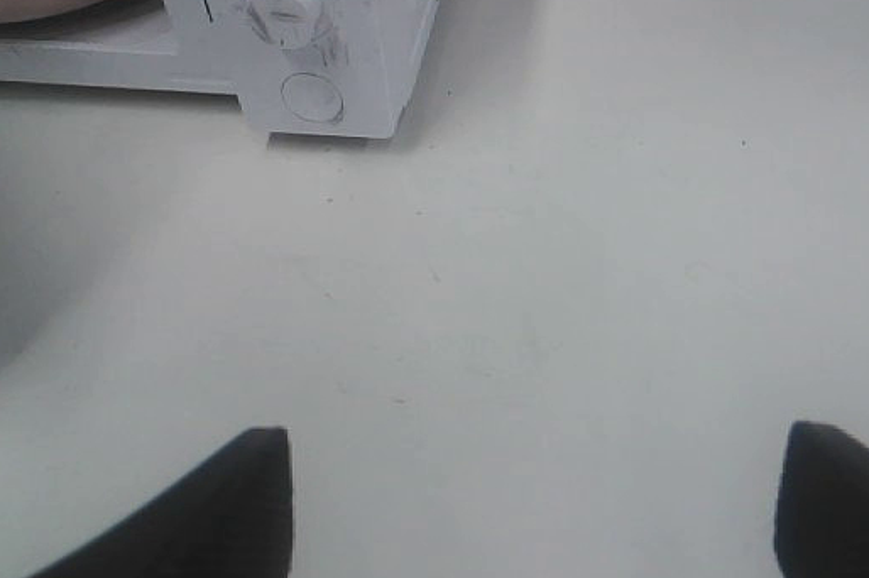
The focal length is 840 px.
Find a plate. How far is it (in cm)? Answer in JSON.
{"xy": [31, 2], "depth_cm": 51.8}
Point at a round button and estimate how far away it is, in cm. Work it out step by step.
Location: (311, 97)
Edges: (281, 91), (342, 104)
Apparent size = √((342 - 281)² + (104 - 91)²) = 62 px
True size ≈ 3.7 cm
Distance = focal length × true size / apparent size = 840 × 3.7 / 62 = 50.1 cm
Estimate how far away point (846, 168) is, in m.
0.53
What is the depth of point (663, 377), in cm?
42.5
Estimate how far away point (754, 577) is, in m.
0.36
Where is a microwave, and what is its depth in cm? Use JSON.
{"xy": [293, 2], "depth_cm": 44.3}
